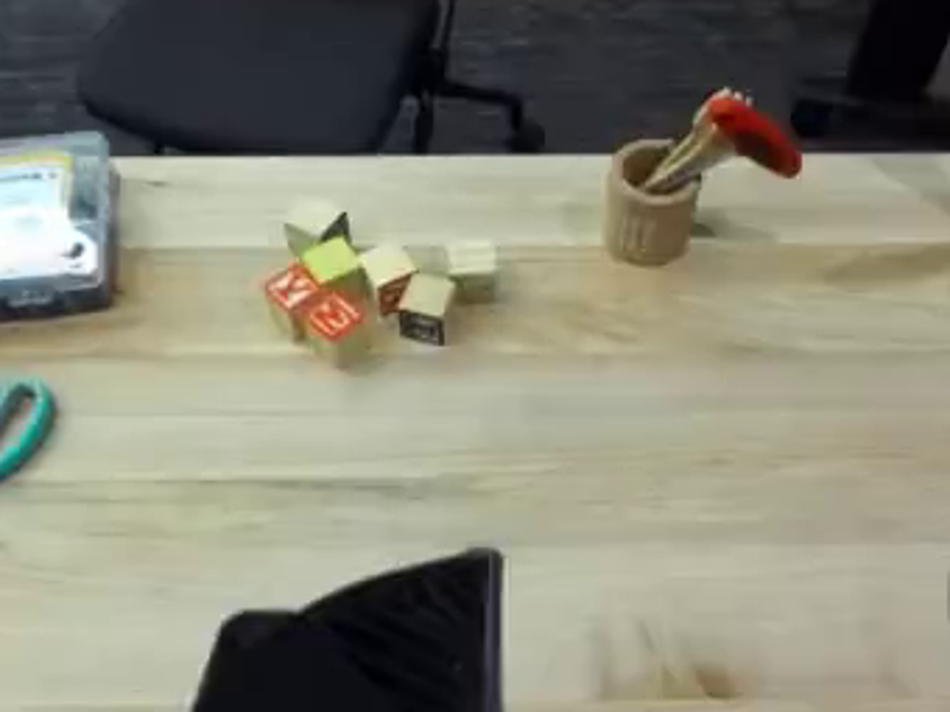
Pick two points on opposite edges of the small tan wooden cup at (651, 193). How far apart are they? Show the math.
Real span: about 7.8 cm
Edge pixels: (651, 141), (651, 263)
Span in the image = 263 - 141 = 122 px
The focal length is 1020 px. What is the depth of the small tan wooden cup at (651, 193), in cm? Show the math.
Distance from the camera = focal length * real span / span in the image = 1020 * 7.8 / 122 = 65.2 cm
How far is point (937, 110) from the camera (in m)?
1.743
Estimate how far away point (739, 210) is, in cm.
70.9
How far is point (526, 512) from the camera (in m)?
0.595
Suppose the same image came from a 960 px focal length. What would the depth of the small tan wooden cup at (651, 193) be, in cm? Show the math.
Distance from the camera = focal length * real span / span in the image = 960 * 7.8 / 122 = 61.4 cm
